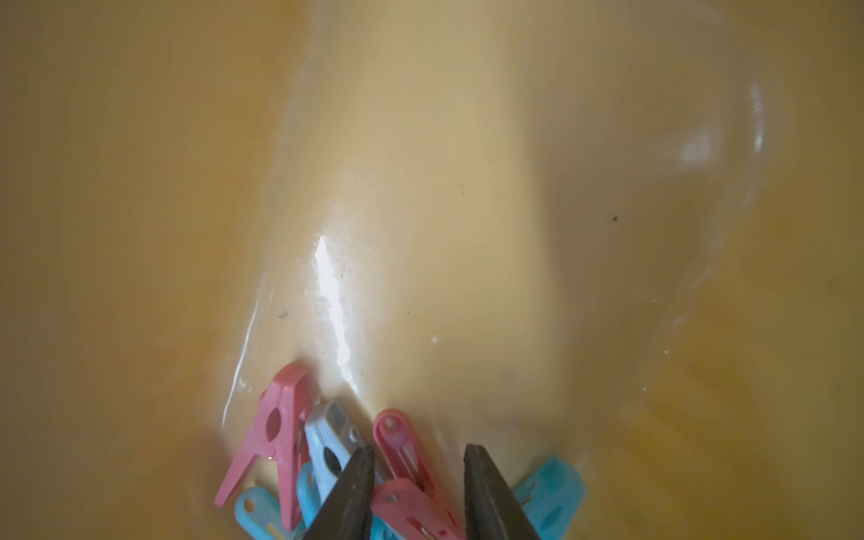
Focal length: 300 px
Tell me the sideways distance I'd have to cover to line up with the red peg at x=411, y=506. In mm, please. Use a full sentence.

For the fingers to line up with the red peg at x=411, y=506, the hand should shift 3 millimeters to the left.

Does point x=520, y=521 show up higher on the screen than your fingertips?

No.

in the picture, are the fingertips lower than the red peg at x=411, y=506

No.

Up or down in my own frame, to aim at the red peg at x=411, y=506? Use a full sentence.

To be aimed dead at the red peg at x=411, y=506, I should move in my camera view down.

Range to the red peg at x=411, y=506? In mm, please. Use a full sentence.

The red peg at x=411, y=506 appears at a camera distance of 95 millimeters.

